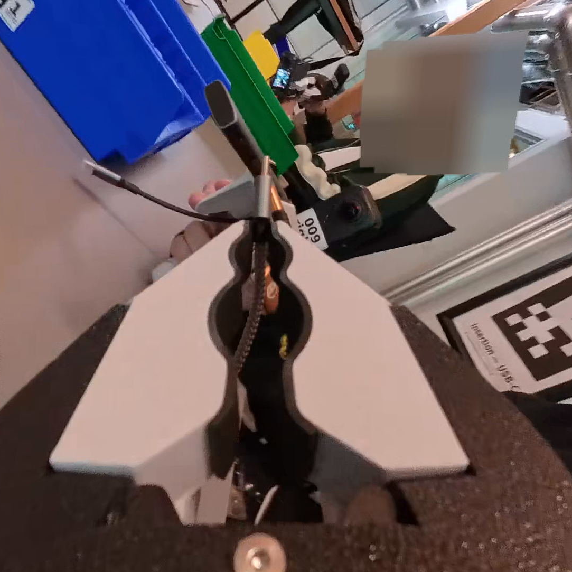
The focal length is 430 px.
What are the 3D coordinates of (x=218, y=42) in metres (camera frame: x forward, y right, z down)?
(0.705, -0.118, -0.421)

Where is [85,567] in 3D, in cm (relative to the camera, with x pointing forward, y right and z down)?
(5.0, -2.4, 3.2)

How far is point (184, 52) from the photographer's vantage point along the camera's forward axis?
484mm

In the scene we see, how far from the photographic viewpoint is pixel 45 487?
0.199 ft

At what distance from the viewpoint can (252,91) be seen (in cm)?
75.1

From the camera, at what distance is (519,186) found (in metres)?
3.987

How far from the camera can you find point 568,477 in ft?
0.219

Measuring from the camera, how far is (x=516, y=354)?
70.0 cm

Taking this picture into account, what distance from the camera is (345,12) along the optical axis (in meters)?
2.592

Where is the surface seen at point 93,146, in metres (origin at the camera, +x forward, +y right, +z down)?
(0.351, -0.167, -0.122)

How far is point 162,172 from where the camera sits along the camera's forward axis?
470 mm

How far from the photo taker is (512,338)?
724 mm
